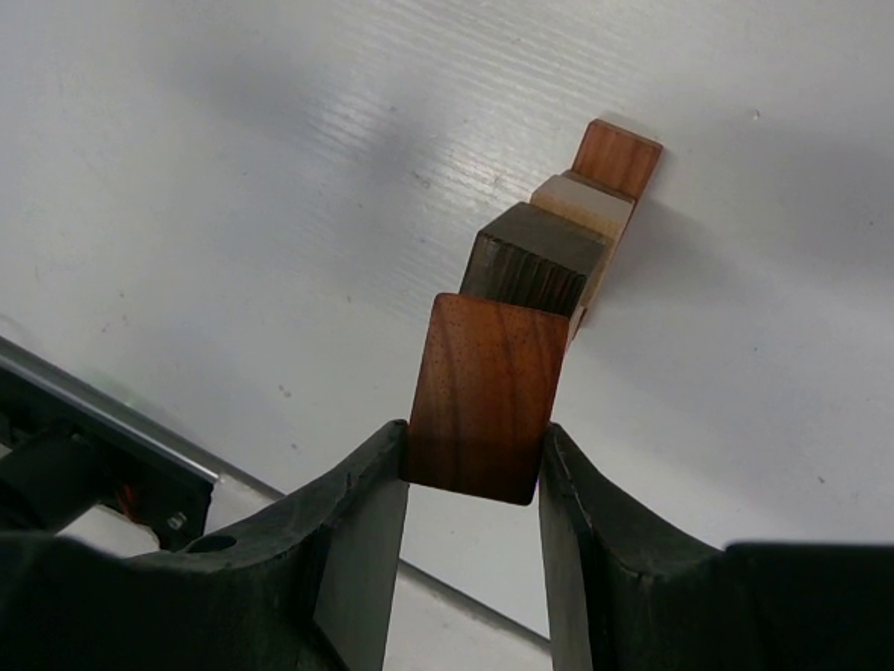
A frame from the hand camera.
How far do the fingertips need to slide left or right to match up with the pale block @ [582, 204]? 3.2 centimeters to the right, more or less.
does the dark block @ [521, 266] fall within 10 centimeters of gripper tips yep
How far does the TCP still need to travel forward to reach the level of the pale block @ [582, 204]? That'd be 7.5 centimeters.
Give the straight-line distance between the red-brown top block @ [486, 387] and the tool tip. Around 1.6 centimeters to the red-brown top block @ [486, 387].
